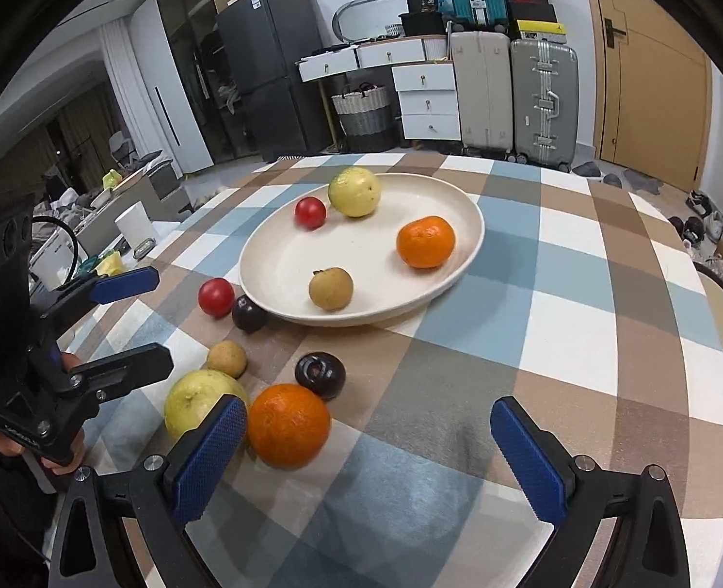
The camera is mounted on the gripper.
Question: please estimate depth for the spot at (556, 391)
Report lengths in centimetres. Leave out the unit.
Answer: 13

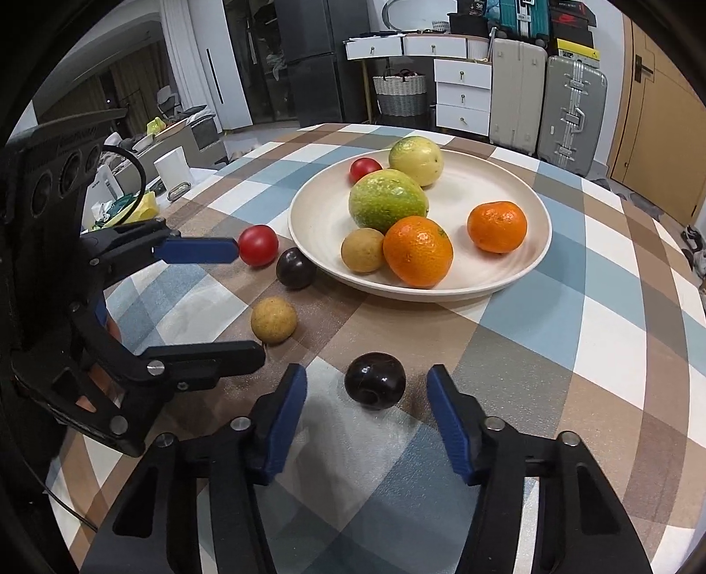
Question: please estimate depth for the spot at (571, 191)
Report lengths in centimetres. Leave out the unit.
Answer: 23

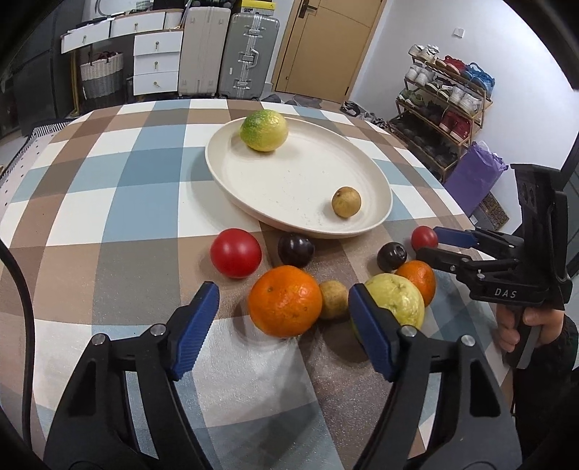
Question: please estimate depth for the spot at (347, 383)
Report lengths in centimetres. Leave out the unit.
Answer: 11

